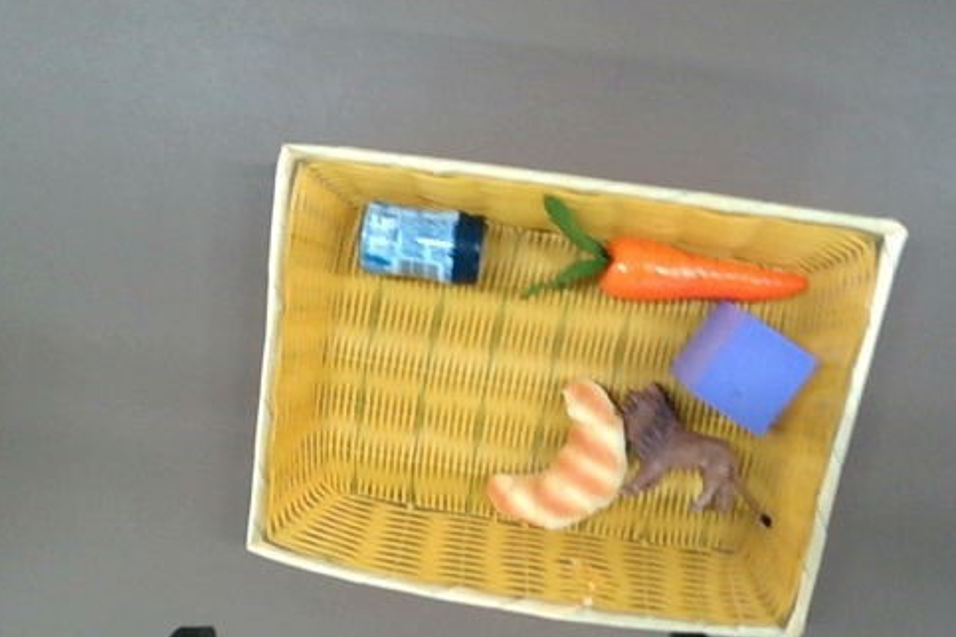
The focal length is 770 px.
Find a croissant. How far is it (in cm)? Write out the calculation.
Location: (557, 497)
Edges: (526, 520), (617, 411)
Apparent size = sqrt((617 - 526)^2 + (520 - 411)^2) = 142 px
Physical size: about 10.2 cm
Depth = focal length * physical size / apparent size = 770 * 10.2 / 142 = 55.3 cm
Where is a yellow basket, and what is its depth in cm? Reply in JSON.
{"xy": [410, 388], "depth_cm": 56.3}
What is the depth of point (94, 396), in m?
0.576
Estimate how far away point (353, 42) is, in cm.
51.6
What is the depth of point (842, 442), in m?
0.495
